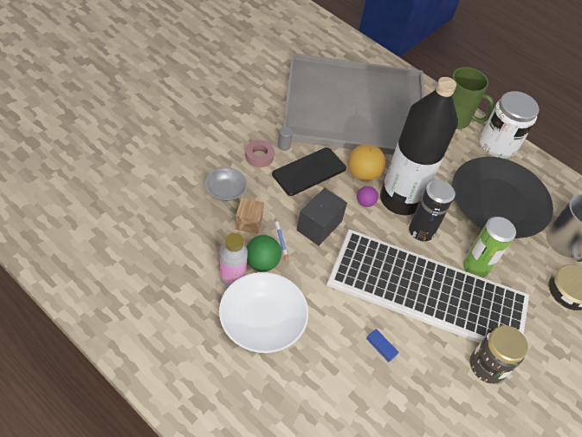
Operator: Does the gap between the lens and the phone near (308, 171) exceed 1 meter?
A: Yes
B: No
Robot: A
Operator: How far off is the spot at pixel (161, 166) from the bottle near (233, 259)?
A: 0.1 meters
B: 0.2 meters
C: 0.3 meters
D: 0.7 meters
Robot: C
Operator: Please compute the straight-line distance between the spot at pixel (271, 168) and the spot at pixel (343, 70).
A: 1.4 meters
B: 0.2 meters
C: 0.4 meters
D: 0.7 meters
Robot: C
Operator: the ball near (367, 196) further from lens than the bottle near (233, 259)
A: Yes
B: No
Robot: A
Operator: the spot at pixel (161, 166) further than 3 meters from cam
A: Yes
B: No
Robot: B
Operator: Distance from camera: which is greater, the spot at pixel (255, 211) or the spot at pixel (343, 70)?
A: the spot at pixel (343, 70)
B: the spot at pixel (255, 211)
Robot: A
